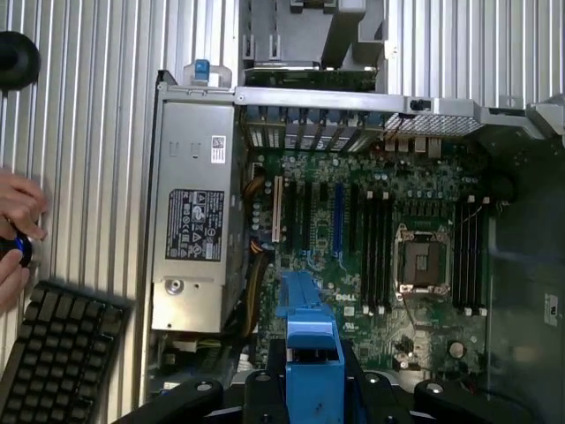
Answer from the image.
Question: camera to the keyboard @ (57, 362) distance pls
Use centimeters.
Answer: 43.8 cm.

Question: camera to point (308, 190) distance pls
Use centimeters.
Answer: 46.6 cm.

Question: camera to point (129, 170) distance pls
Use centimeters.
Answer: 48.4 cm.

